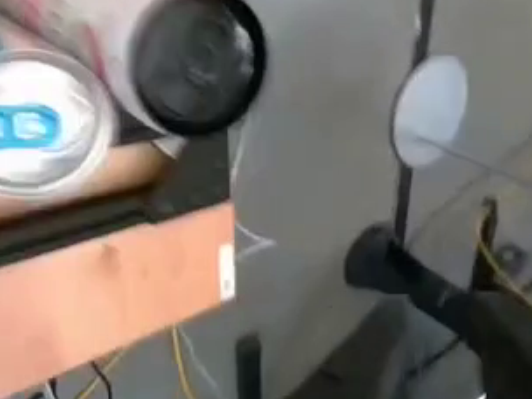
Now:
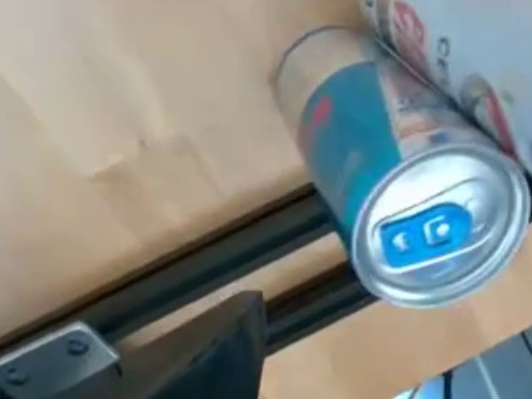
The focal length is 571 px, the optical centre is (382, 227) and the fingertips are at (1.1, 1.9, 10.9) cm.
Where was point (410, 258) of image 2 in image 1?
out of view
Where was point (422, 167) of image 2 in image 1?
[20, 66]
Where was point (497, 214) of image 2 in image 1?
[85, 130]
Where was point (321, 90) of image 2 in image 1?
out of view
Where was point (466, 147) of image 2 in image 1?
[64, 61]
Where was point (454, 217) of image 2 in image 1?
[44, 118]
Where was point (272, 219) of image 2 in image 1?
out of view
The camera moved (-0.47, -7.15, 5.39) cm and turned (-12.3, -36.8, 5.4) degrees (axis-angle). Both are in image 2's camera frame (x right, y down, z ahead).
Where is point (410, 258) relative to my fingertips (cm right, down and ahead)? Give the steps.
Match in image 1: out of view, so can't triangulate
Depth by eye ≈ 15.4 cm
Right of the camera = (x − centre x) × depth / focal length = (410 − 382) × 15.4 / 571 = 0.8 cm
Down from the camera = (y − centre y) × depth / focal length = (258 − 227) × 15.4 / 571 = 0.8 cm
Offset = (right, down, depth) − fingertips = (0.8, 0.8, 15.4) − (1.1, 1.9, 10.9) = (-0.3, -1.1, 4.5) cm
Between the fingers? no
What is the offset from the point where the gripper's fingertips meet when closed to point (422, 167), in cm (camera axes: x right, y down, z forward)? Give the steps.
Match in image 1: (20, 66)
Lens distortion: small
Without the rotation = (20, 66) rotated by (12.3, 36.8, -5.4) degrees = (400, -24)
Shift in y = -24 − 167 = -191 px
Pixels from centre = -24 − 227 = -251 px
Depth = (focal length × move down − pixels from centre × move ahead) / shift = (571 × (-7.15) − (-251) × 5.39) / (-191) = (-4082.65 − (-1352.89)) / (-191) = -2729.76 / (-191) = 14.3 cm
Right of the camera = (x − centre x) × depth / focal length = (422 − 382) × 14.3 / 571 = 1.0 cm
Down from the camera = (y − centre y) × depth / focal length = (167 − 227) × 14.3 / 571 = -1.5 cm
Offset = (right, down, depth) − fingertips = (1.0, -1.5, 14.3) − (1.1, 1.9, 10.9) = (-0.1, -3.4, 3.4) cm
Between the fingers? no
